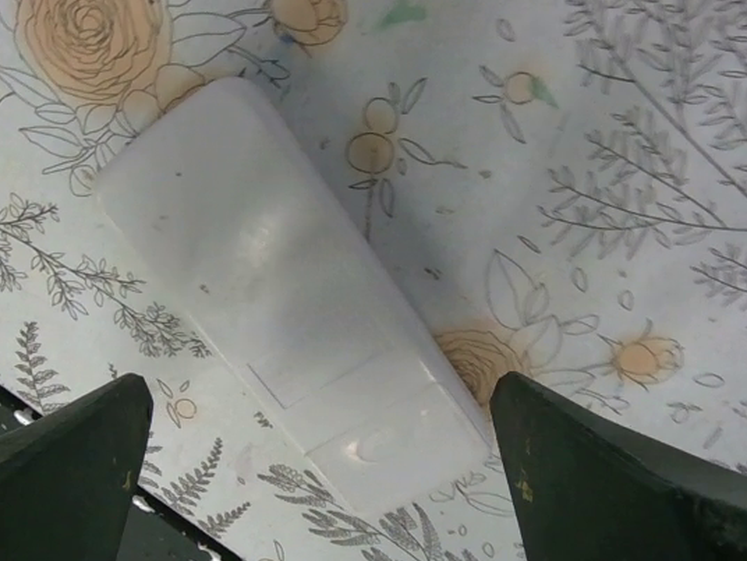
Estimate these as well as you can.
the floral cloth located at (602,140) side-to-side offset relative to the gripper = Right by 75 mm.
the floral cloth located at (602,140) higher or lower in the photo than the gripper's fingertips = Higher.
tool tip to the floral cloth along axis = 55 mm.
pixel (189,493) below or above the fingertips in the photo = Below.
